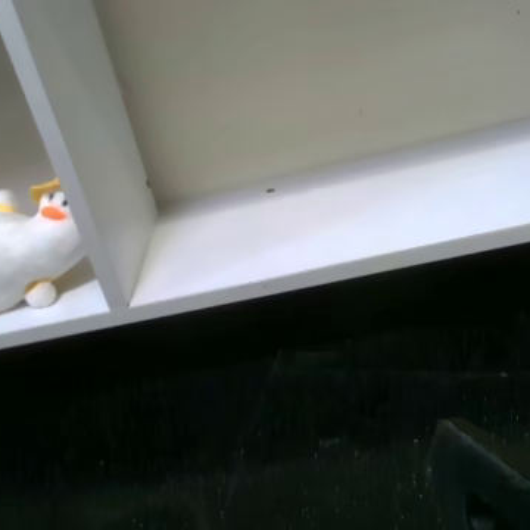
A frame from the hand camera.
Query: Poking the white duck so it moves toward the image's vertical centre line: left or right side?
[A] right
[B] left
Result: B
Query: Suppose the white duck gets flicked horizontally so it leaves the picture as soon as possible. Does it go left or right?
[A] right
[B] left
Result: B
